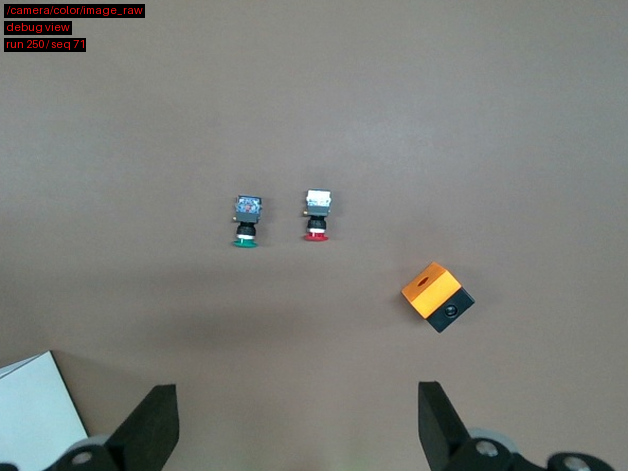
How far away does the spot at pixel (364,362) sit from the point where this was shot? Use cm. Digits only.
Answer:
68.0
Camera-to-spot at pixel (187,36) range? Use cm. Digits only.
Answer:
62.6
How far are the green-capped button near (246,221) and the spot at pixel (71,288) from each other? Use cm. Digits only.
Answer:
31.3
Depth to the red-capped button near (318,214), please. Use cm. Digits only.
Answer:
62.9
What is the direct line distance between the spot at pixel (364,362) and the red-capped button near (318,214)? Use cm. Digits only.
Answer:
26.2
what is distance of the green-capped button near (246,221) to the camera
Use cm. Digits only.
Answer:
63.1
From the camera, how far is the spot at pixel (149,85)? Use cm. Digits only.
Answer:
63.5
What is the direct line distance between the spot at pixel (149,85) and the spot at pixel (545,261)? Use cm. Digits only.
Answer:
68.8
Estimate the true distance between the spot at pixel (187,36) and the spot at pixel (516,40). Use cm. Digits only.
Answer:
50.0
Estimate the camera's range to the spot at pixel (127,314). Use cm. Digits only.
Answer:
67.5
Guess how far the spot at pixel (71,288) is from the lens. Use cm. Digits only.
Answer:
67.2
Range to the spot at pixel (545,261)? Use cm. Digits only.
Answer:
65.4
